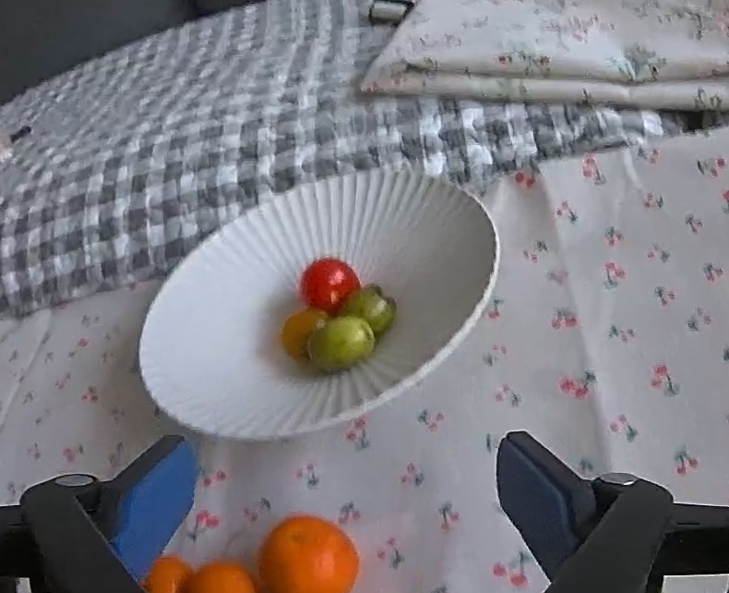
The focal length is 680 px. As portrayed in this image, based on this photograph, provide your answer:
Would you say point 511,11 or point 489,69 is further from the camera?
point 511,11

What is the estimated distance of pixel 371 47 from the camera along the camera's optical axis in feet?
1.932

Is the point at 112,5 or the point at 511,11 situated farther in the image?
the point at 112,5

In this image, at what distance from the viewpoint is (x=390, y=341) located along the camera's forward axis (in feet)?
1.211

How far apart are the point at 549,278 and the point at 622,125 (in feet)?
0.398

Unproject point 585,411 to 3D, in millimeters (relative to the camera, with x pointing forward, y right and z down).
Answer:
(307, 103, 54)

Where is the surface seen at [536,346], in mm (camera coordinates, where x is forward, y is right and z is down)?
(348, 89, 26)

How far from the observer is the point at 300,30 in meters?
0.730

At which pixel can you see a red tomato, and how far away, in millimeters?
(330,283), 389 millimeters

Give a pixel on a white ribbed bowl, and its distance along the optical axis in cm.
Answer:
(218,345), 40.2 cm

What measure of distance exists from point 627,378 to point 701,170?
0.153m

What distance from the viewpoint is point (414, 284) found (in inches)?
15.61

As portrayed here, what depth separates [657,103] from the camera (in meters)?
0.417

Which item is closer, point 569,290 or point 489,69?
point 569,290

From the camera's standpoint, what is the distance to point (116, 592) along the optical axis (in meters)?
0.066

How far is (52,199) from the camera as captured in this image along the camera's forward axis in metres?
0.549

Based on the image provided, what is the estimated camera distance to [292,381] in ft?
1.211

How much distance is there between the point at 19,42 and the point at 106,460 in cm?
85.2

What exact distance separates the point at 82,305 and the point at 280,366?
22.8cm
